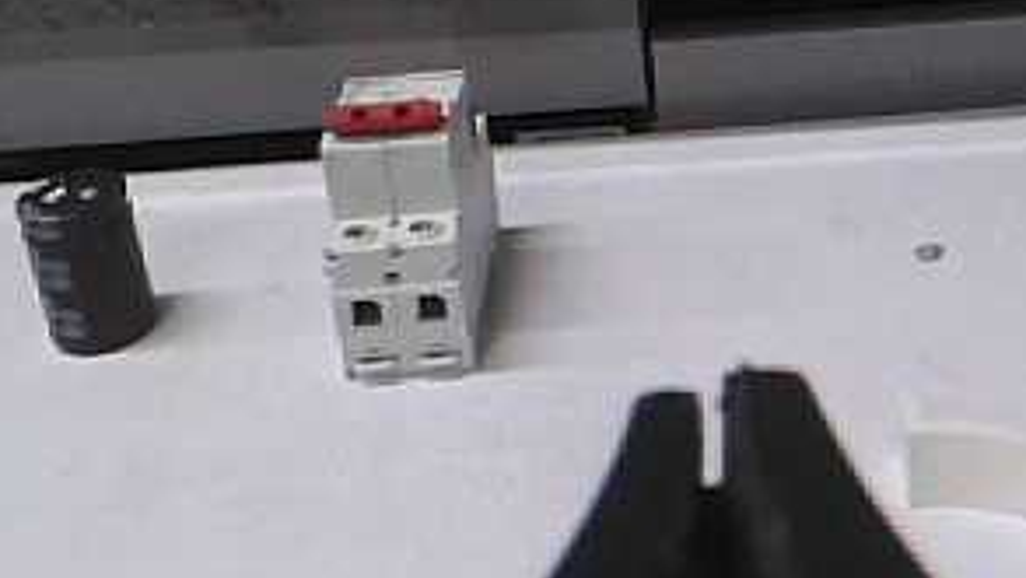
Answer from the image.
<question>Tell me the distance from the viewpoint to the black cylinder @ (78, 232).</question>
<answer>Depth: 48.2 cm.</answer>
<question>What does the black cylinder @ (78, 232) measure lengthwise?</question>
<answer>Maybe 5.2 cm.</answer>
